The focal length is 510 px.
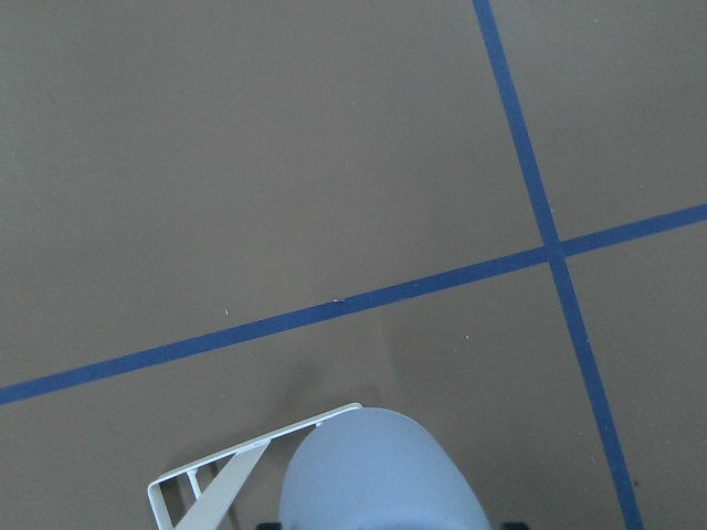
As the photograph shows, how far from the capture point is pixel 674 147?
0.319 metres

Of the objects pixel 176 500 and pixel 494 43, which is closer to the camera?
pixel 176 500

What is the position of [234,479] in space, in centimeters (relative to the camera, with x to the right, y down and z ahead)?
(-5.6, 10.1, 24.3)

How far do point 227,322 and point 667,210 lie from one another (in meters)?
0.281

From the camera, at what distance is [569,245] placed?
316 millimetres

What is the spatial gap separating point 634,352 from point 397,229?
6.39 inches

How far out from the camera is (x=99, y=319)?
1.041 feet

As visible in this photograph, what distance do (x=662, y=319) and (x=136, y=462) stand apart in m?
0.331

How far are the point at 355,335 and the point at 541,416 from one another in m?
0.122

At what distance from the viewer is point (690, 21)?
0.325 meters

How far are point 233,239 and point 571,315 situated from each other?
0.213 metres

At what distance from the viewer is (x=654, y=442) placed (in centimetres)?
30.7

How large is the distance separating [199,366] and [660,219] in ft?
0.978

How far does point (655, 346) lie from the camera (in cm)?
31.1

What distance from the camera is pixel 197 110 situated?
0.326 metres

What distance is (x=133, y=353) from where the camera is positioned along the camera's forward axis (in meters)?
0.315

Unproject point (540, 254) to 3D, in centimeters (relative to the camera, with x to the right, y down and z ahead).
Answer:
(11.5, -0.8, 31.6)

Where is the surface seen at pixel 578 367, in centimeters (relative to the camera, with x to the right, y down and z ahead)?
(13.6, 6.1, 31.1)

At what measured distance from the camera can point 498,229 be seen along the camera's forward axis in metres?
0.318
